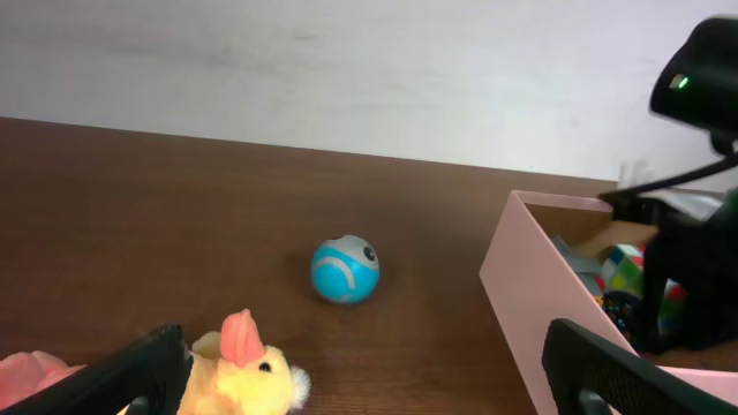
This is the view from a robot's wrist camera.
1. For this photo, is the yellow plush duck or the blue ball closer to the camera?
yellow plush duck
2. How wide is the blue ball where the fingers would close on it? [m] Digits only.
0.055
